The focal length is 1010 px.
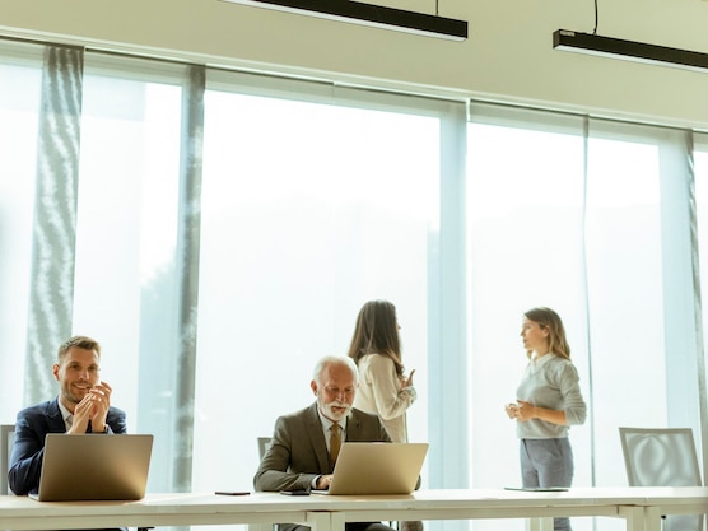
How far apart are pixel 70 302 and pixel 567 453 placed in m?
2.76

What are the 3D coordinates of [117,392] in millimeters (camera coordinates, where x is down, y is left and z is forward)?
(687, 1275, 5480)

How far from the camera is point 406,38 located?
6.32m

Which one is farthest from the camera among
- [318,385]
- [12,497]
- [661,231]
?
[661,231]

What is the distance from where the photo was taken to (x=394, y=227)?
6269 mm

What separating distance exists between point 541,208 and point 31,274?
3.25 meters

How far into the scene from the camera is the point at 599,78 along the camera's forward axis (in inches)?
269

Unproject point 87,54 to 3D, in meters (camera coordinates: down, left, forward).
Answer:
(-1.18, 1.48, 5.65)

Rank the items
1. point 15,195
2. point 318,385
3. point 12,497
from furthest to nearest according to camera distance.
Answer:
point 15,195
point 318,385
point 12,497

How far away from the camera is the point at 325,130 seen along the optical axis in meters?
6.18

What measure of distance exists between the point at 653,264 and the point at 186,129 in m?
3.34

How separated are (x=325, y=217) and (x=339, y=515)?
10.0 ft

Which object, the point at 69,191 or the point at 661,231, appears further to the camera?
the point at 661,231

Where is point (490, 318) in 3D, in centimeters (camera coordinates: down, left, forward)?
(34, -87, 643)

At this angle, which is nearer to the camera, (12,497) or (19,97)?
(12,497)

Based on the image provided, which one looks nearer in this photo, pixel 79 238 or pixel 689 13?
pixel 79 238

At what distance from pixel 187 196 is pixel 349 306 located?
1152mm

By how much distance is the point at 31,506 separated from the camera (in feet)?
9.73

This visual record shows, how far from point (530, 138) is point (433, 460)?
221cm

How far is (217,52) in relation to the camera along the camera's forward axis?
582 centimetres

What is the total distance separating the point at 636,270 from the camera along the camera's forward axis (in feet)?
22.7

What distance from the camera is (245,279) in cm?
586

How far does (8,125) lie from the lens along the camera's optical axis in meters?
5.42
